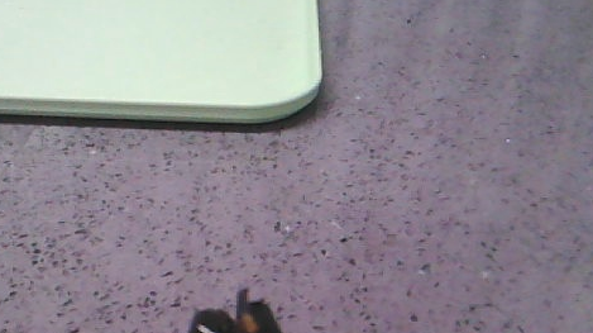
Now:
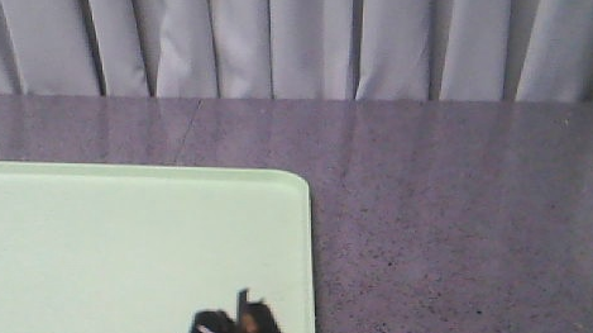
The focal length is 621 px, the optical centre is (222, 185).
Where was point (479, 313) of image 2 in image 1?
[516, 57]
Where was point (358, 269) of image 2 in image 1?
[371, 25]
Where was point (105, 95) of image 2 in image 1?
out of view
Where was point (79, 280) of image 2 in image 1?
[38, 34]
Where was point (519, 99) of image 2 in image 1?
out of view
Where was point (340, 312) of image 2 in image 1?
[350, 59]
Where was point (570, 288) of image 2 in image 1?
out of view
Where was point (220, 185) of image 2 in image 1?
out of view
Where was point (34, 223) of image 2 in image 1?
out of view
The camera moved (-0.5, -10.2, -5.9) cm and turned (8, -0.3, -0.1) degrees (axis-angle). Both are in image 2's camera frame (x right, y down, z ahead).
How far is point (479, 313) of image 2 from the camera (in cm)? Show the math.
In image 1: (516, 57)
Lens distortion: small
Corrected for the turn = (516, 57) rotated by (-8, 0.3, 0.1) degrees = (515, 146)
Parallax in y = 146 - 313 = -167 px
Pixels from centre = 146 - 185 = -39 px
Depth = (focal length × move down - pixels from centre × move ahead) / parallax = (621 × (-10.2) - (-39) × (-5.9)) / (-167) = (-6334.2 - 230.1) / (-167) = -6564.3 / (-167) = 39.3 cm
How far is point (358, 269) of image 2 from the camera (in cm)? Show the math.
In image 1: (371, 25)
Lens distortion: small
Corrected for the turn = (371, 25) rotated by (-8, 0.3, 0.1) degrees = (371, 115)
Parallax in y = 115 - 269 = -154 px
Pixels from centre = 115 - 185 = -70 px
Depth = (focal length × move down - pixels from centre × move ahead) / parallax = (621 × (-10.2) - (-70) × (-5.9)) / (-154) = (-6334.2 - 413) / (-154) = -6747.2 / (-154) = 43.8 cm
